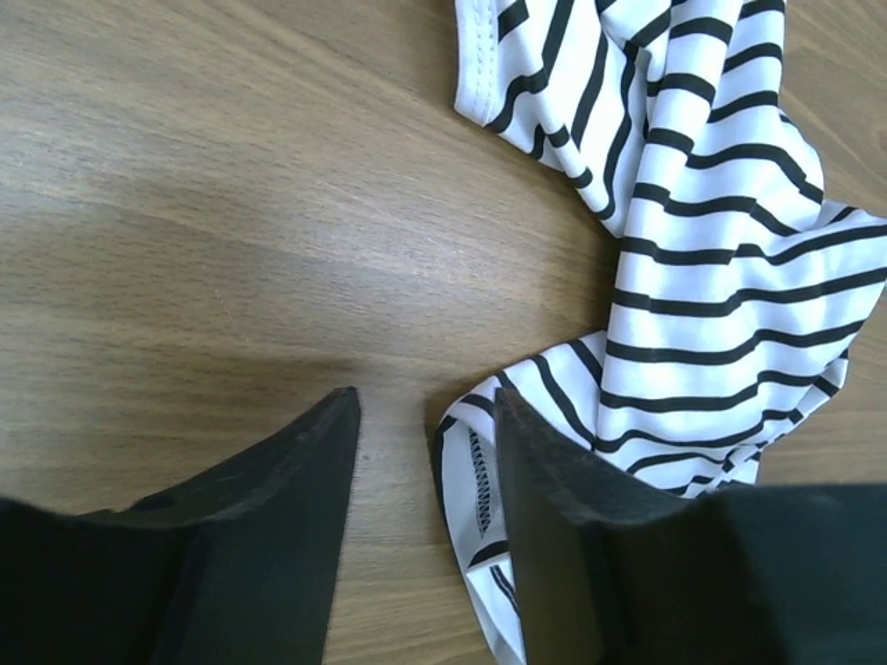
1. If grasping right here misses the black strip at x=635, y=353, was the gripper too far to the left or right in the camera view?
Left.
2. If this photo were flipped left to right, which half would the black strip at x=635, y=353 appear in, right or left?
Left.
